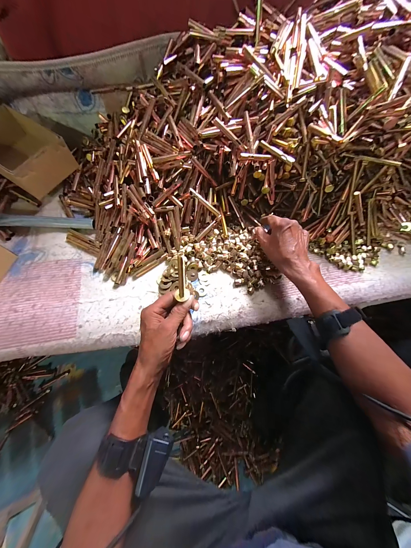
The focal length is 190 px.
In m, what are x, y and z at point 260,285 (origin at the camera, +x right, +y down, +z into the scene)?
(0.117, 0.025, 0.411)

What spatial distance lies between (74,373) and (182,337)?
736 mm

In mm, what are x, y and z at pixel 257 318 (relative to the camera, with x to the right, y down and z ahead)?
(105, 90, 392)

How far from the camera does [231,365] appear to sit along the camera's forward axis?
2.297ft

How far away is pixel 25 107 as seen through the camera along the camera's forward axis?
0.518 meters

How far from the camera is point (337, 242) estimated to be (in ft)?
1.432

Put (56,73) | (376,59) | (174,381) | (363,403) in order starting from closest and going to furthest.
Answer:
(363,403), (376,59), (56,73), (174,381)

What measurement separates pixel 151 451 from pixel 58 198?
55.3 cm

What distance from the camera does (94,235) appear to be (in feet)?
1.473

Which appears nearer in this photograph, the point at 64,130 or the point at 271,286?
the point at 271,286

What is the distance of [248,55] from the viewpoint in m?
0.357

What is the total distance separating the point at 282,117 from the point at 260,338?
733 mm

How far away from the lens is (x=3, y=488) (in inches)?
24.29

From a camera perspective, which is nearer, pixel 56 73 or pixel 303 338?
pixel 303 338

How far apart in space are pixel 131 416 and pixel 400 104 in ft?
2.279

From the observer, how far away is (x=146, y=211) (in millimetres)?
408

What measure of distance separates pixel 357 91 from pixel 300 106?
128 mm

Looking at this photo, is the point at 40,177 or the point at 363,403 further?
the point at 40,177

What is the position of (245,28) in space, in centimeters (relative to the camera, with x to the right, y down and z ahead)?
(8.1, -49.9, 39.1)

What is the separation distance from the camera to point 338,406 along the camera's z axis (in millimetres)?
292

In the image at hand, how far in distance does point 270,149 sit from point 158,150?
0.776 ft

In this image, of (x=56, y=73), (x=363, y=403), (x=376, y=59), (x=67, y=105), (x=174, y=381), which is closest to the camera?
(x=363, y=403)

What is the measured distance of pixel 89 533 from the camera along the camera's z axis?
225 mm
